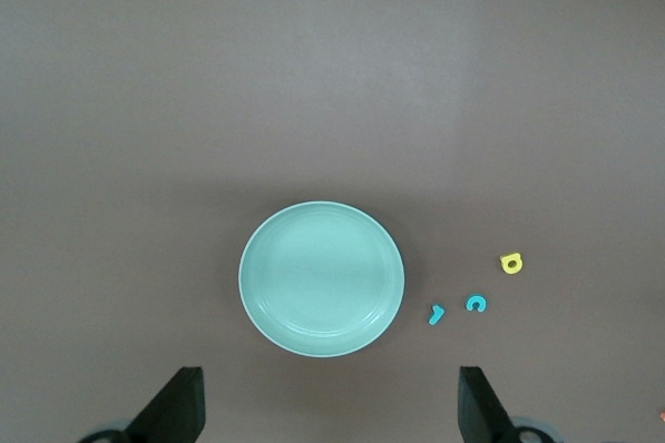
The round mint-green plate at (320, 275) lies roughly 37.7 centimetres from the fingertips.
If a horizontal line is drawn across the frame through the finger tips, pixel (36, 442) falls below it.
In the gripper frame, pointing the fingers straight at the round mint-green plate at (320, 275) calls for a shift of 4.0 centimetres left and 4.8 centimetres down.
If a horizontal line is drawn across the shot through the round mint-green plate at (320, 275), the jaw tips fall below it.
